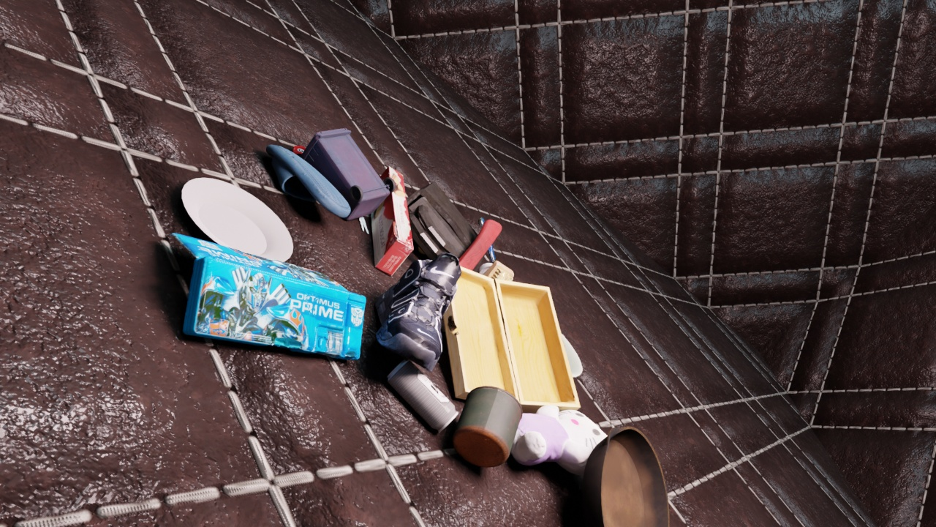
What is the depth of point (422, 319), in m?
0.948
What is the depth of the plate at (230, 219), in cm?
96.2
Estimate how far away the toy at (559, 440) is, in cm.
106.8
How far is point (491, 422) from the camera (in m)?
0.908
